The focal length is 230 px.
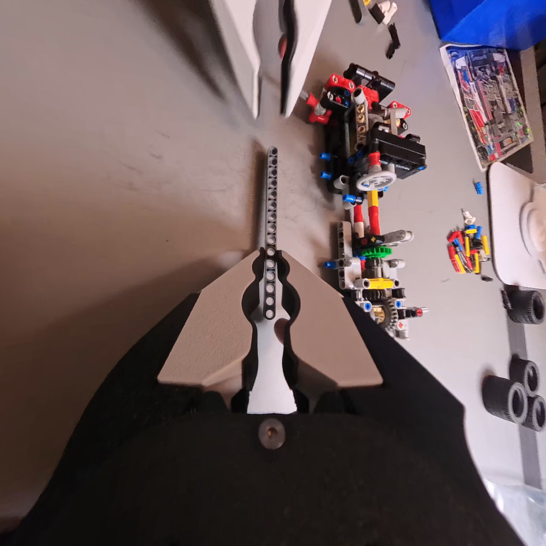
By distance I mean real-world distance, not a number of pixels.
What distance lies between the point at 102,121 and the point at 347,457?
0.185 m

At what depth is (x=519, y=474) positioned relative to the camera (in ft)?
0.917

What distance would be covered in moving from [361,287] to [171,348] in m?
0.136

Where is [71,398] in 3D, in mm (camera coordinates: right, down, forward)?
(-99, 62, 113)

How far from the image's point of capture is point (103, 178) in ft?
0.417

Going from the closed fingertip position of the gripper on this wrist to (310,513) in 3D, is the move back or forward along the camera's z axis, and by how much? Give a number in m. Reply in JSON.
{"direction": "back", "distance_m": 0.113}

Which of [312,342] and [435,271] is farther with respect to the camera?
[435,271]

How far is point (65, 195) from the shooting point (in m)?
0.119

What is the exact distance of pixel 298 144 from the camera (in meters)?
0.184

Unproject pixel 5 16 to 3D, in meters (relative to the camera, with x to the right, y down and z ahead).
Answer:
(-0.135, -0.129, 0.116)

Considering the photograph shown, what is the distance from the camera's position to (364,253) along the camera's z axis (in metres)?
0.173

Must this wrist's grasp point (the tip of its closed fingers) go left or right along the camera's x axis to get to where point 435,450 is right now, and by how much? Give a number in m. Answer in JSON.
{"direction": "right", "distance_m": 0.036}

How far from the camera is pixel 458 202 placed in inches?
10.75

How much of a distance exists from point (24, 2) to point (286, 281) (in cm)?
19.9

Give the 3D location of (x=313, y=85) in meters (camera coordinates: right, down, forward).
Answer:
(0.034, -0.160, 0.196)

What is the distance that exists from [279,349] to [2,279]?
151 mm

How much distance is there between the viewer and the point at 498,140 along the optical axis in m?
0.328

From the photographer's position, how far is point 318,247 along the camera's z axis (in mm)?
184

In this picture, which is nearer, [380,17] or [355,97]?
[355,97]

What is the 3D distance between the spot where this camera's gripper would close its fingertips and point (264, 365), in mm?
78

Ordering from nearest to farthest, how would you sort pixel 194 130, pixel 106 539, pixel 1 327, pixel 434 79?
pixel 106 539 < pixel 1 327 < pixel 194 130 < pixel 434 79

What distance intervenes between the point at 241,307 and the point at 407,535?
6.8cm

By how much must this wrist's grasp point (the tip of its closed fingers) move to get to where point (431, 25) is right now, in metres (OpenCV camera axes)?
(0.195, -0.289, 0.128)

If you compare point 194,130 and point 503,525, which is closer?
point 503,525

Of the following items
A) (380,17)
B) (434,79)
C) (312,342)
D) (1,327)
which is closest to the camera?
(312,342)

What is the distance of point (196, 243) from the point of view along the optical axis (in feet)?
0.475

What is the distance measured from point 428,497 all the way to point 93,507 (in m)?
0.059
